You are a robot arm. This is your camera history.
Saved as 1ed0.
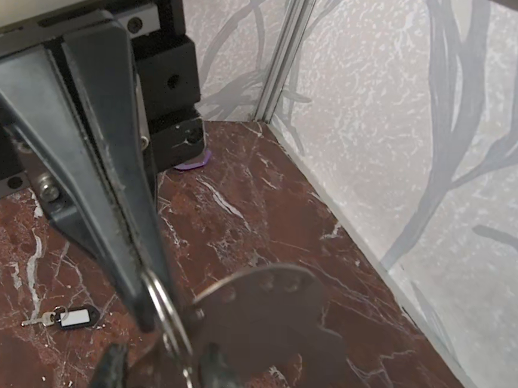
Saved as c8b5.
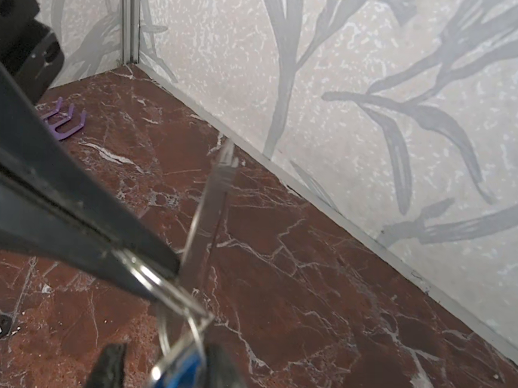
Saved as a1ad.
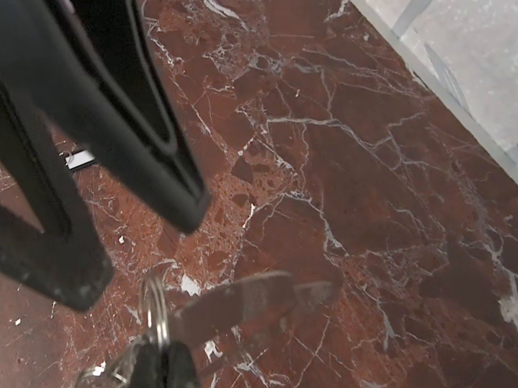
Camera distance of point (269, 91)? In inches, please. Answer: approx. 19.9 inches
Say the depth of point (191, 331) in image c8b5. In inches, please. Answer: approx. 3.5 inches
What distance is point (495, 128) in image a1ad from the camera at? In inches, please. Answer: approx. 22.0 inches
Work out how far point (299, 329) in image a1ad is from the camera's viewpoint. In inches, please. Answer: approx. 15.8 inches
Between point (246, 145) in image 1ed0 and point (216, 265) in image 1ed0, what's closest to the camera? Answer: point (216, 265) in image 1ed0
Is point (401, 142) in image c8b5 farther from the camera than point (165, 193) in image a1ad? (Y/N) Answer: Y
